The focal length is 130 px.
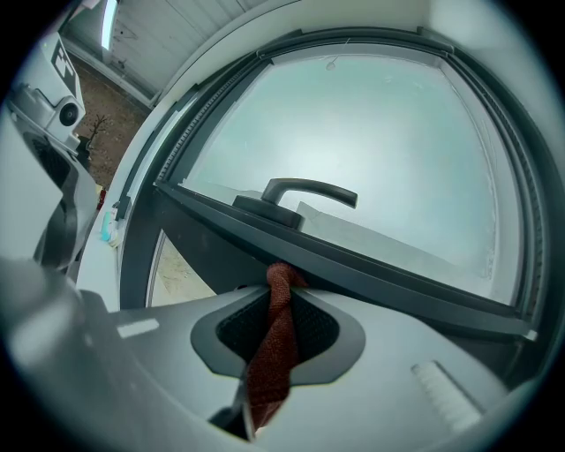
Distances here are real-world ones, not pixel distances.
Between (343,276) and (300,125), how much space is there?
0.29 metres

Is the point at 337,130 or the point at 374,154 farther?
the point at 337,130

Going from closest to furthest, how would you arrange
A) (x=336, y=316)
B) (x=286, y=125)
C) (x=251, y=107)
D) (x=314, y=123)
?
(x=336, y=316), (x=314, y=123), (x=286, y=125), (x=251, y=107)

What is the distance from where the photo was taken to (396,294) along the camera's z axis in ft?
0.22

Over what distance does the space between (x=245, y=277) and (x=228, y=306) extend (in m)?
0.07

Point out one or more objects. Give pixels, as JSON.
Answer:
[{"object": "cloth", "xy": [274, 353]}]

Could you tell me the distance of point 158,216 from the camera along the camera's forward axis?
0.894 feet

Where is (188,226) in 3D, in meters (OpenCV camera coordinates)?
(-0.155, 0.008, 0.196)

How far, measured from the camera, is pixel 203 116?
0.36m

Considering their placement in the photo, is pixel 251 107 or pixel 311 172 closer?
pixel 311 172

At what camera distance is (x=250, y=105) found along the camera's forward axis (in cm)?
36.7

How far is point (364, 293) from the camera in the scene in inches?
2.94

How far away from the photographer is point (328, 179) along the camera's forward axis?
19.3cm

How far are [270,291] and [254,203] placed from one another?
0.400ft

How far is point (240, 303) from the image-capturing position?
6.7 centimetres

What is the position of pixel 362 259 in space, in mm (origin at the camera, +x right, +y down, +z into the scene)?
(69, 33, 101)

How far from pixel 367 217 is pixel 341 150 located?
0.396ft

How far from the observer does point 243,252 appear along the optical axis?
0.14 meters
